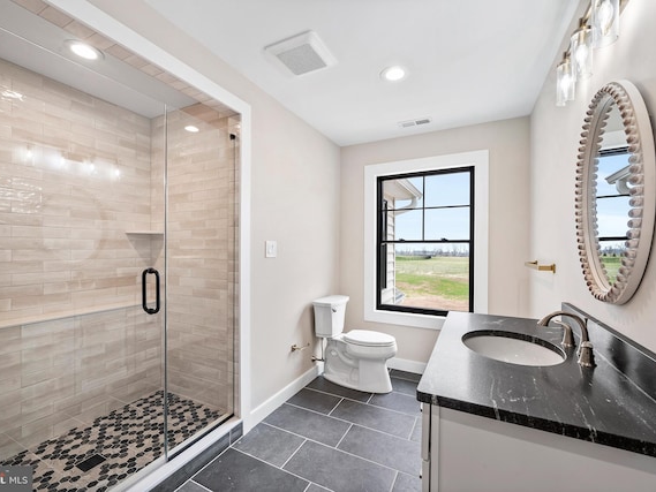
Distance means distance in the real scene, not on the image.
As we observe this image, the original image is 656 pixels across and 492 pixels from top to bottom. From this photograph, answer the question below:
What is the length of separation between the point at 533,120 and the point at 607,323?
1947mm

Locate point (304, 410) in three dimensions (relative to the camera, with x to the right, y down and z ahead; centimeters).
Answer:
(-18, 125, 230)

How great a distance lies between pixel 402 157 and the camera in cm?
308

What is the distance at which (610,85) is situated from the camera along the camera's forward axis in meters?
1.02

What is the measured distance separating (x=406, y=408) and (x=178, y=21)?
2.85 metres

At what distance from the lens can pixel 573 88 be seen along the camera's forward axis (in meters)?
1.34

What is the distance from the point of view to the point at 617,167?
105cm

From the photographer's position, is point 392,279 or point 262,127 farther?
point 392,279

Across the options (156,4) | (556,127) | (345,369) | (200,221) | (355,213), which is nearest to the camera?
(156,4)

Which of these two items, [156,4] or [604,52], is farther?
[156,4]

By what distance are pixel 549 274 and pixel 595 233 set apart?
0.84m

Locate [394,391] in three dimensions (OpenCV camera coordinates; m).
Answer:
(0.56, 1.24, 2.60)

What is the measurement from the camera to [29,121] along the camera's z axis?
179 cm

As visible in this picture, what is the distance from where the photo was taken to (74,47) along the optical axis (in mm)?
1504

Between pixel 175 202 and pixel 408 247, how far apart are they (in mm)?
2213

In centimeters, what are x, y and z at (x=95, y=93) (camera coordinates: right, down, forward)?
(-153, -100, 197)

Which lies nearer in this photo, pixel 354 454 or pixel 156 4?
pixel 156 4

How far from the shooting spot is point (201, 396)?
2161mm

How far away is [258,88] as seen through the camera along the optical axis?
216cm

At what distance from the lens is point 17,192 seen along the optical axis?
5.76 ft

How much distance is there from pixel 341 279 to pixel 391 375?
1070mm

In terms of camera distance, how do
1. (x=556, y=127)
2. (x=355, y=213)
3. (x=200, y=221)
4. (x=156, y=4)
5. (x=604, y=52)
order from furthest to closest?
(x=355, y=213) → (x=200, y=221) → (x=556, y=127) → (x=156, y=4) → (x=604, y=52)

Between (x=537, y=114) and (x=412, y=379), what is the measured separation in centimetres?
241
